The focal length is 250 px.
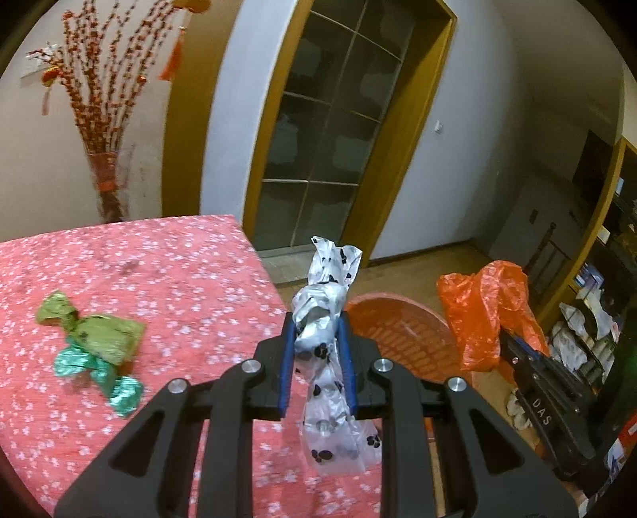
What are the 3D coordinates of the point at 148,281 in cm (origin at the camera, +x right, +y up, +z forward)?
(-24.7, -3.0, 29.6)

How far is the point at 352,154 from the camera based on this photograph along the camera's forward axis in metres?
1.541

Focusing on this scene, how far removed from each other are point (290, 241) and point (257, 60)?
123.5cm

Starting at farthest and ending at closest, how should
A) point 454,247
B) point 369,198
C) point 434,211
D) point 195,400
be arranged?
point 454,247
point 434,211
point 369,198
point 195,400

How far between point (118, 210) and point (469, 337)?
2.255 feet

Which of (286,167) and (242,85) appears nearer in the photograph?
(242,85)

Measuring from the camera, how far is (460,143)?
5.473 feet

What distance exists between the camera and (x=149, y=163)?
67.3 cm

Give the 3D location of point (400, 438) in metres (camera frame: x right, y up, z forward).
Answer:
(0.020, -0.042, 0.044)

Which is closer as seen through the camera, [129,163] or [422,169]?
[129,163]

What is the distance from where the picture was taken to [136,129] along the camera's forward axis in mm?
564

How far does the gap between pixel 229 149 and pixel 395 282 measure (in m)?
1.561

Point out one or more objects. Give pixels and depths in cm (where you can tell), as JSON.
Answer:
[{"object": "orange basket", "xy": [402, 334], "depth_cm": 47.9}, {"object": "table", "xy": [191, 255], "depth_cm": 37.1}, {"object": "crumpled light green wrapper", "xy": [95, 326]}, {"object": "shiny teal wrapper", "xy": [104, 375]}]

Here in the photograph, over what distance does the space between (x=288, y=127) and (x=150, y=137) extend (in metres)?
0.765

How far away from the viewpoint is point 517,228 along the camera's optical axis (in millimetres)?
3375

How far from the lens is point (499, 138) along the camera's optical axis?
2.060m

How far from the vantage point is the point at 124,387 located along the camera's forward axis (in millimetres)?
164

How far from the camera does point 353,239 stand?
6.163 feet
